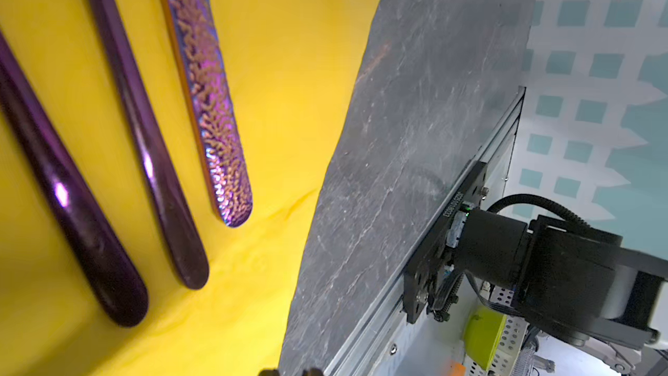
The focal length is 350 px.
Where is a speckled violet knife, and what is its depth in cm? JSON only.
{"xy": [197, 46], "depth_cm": 9.1}
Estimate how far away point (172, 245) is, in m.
0.103
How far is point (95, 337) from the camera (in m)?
0.093
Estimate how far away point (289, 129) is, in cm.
13.3
